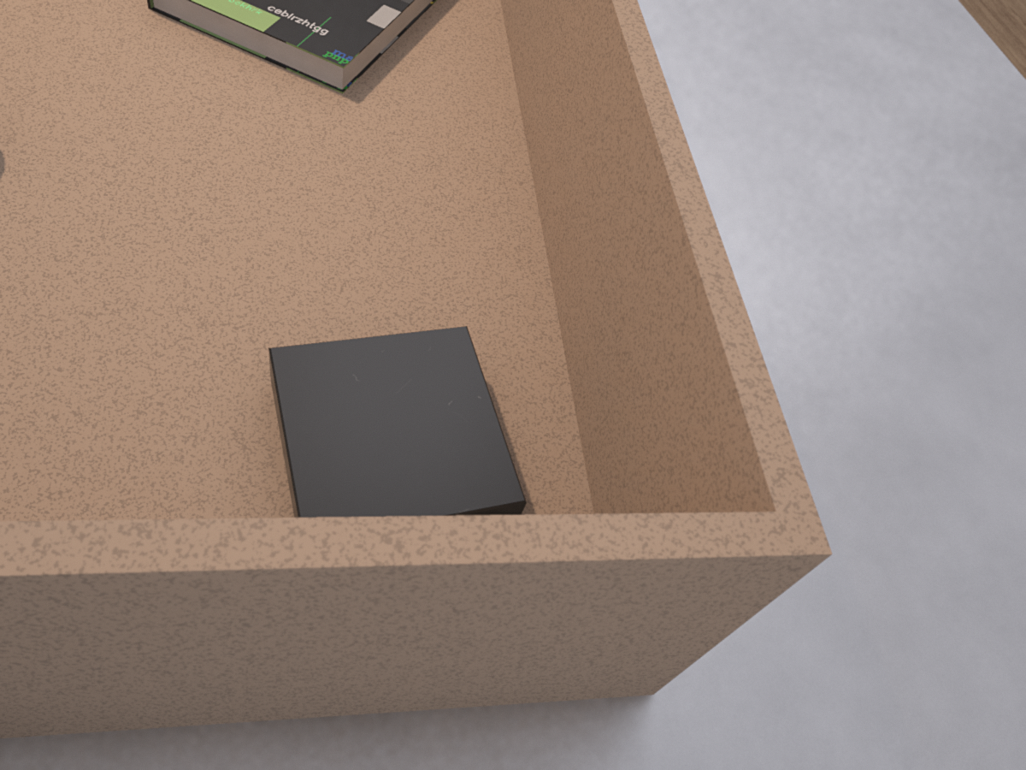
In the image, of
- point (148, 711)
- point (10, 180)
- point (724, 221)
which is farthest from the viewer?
point (724, 221)

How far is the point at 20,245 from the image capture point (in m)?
0.330

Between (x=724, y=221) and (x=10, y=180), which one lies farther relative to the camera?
(x=724, y=221)

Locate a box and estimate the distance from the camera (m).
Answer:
[392,428], 0.290 m

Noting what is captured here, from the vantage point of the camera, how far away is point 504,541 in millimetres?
169

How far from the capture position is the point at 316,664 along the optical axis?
20.9 centimetres

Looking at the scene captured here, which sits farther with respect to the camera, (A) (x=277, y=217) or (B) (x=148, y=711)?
(A) (x=277, y=217)

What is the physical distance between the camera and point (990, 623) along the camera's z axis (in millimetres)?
324

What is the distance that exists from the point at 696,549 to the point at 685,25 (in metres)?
0.468

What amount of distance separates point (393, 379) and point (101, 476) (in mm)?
106

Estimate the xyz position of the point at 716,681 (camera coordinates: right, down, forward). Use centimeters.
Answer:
(7.2, 10.5, 28.7)

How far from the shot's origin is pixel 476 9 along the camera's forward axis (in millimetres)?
499

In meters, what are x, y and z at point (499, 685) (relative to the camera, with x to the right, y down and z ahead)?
(-0.004, 0.091, 0.247)

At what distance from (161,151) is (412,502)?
8.69 inches

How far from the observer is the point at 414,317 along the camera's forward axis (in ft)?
1.148

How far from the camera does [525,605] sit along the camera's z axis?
189mm

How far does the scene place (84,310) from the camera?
0.319 meters

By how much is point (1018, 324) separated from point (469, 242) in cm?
29.8
